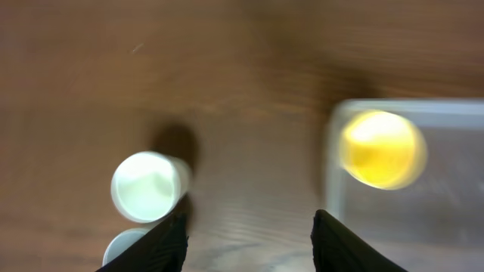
The yellow cup at pixel [382, 143], relative to the gripper: left side or right side?
Answer: right
To grab the white cup at pixel [150, 183], do I steer left or right?
Answer: left
Determine the axial distance between the fingertips and the yellow cup at pixel [382, 143]. (in centimeters)
Answer: 17.1 cm
Please estimate how far the white cup at pixel [150, 183] lies ahead of the gripper tips along its pointing axis. (in centimeters)
Answer: 21.0 cm
